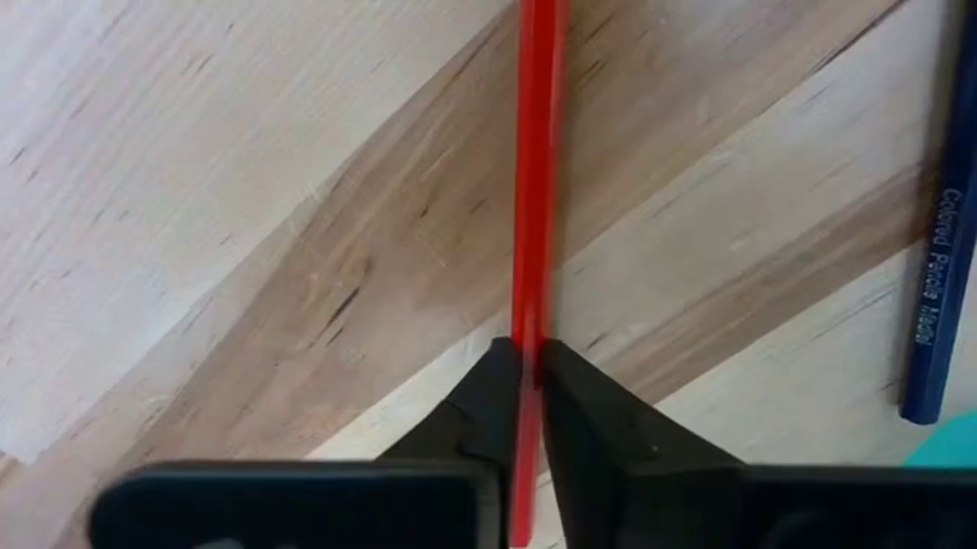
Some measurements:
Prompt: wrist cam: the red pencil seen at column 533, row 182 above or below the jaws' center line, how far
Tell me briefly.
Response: Looks like 1.6 inches up.

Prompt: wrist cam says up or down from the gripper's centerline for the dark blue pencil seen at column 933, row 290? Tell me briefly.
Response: Up.

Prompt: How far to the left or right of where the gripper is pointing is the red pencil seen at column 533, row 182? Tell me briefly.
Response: That's 0.1 inches to the left.

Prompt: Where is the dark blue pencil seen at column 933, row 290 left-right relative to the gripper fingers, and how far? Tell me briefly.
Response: 3.2 inches to the right or so.

